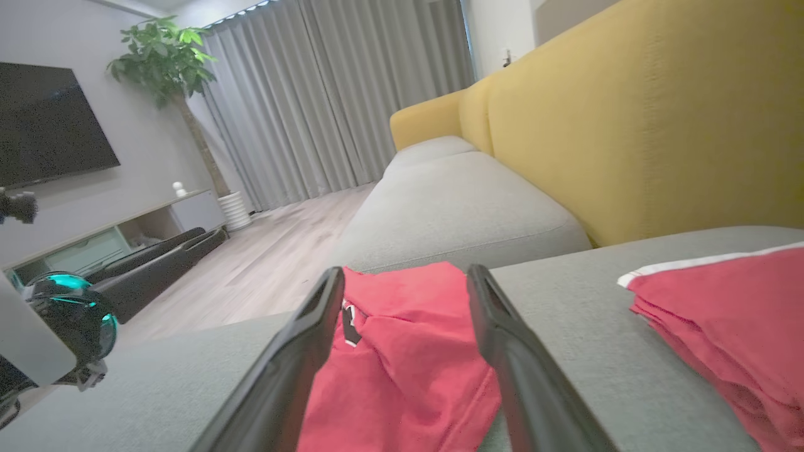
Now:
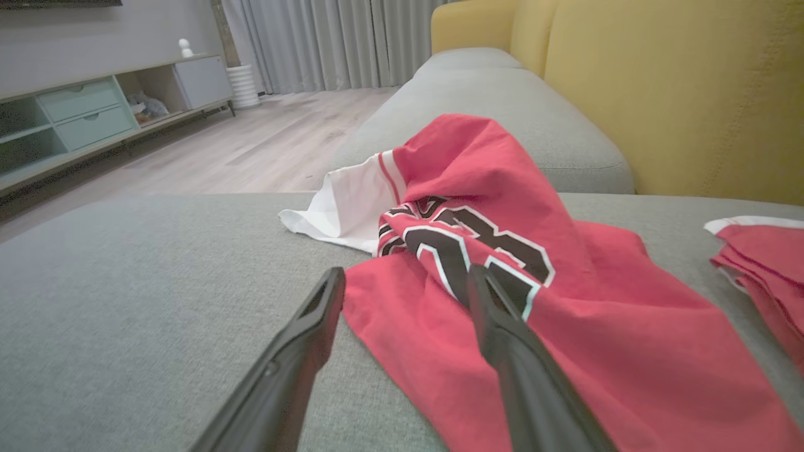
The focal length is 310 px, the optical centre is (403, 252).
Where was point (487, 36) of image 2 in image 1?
[440, 128]
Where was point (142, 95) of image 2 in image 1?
[142, 236]
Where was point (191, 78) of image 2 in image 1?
[186, 214]
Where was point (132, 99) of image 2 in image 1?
[133, 242]
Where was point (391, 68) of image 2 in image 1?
[364, 168]
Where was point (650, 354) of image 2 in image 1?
hidden
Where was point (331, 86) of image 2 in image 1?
[314, 194]
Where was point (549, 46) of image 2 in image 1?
[491, 129]
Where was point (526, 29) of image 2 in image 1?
[469, 118]
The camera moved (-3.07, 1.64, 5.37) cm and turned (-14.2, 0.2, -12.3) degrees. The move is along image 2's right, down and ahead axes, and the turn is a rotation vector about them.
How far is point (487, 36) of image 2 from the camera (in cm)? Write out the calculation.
Same point in image 1: (440, 128)
Lens distortion: small
Without the rotation = (440, 128) rotated by (14.2, -0.2, 12.3) degrees = (482, 41)
Parallax in x = 482 - 487 = -5 px, too small to triangulate
Depth: about 224.4 cm
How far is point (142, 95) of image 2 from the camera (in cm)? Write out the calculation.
Same point in image 1: (142, 236)
Lens distortion: too large to triangulate
Depth: about 208.1 cm
